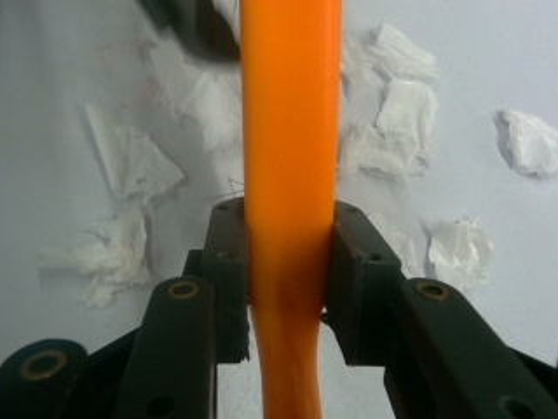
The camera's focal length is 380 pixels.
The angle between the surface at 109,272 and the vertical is 89°.
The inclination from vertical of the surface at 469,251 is 86°.
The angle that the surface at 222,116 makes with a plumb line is 89°.
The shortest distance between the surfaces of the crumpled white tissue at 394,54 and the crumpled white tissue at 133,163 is 15 cm.
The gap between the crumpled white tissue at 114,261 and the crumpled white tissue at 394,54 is 18 cm.
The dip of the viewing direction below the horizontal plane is 67°.
